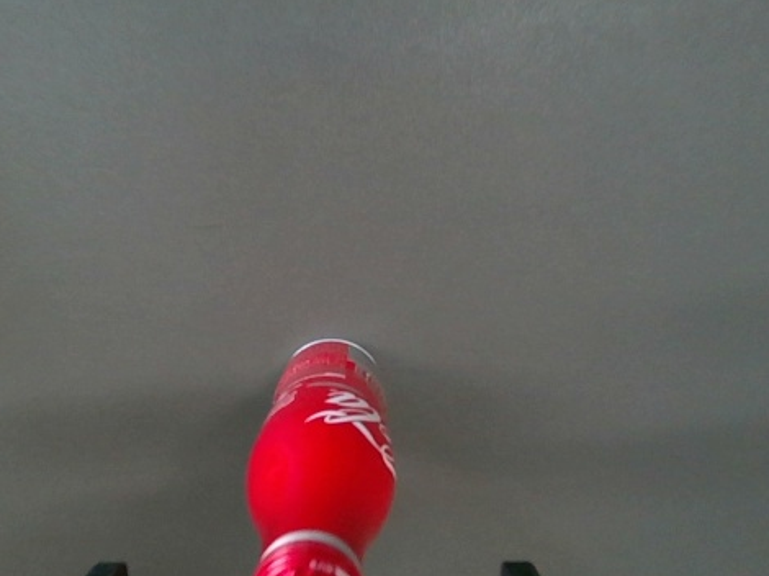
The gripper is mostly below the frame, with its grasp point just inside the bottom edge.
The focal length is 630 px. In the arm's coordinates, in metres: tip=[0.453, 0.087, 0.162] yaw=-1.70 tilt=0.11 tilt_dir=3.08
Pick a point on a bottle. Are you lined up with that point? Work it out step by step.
Bottle: pixel (319, 478)
Spot straight below the gripper: (308, 574)
Gap right in the image ≈ 0.003 m
Gap up in the image ≈ 0.017 m
Image right, in the arm's axes = (cos(yaw), sin(yaw)) = (cos(-1.70), sin(-1.70)) = (-0.129, -0.992)
Image up, in the arm's axes = (-sin(yaw), cos(yaw)) = (0.992, -0.129)
Move = gap right × image right + gap up × image up = 0.003 × (-0.129, -0.992) + 0.017 × (0.992, -0.129) = (0.016, -0.005) m
New position = tip + move = (0.453, 0.087) + (0.016, -0.005) = (0.469, 0.082) m
Distance to move = √(0.016² + (-0.005)²) = 0.017 m
Lined up (within 0.02 m)? 0.017 < 0.02, so yes
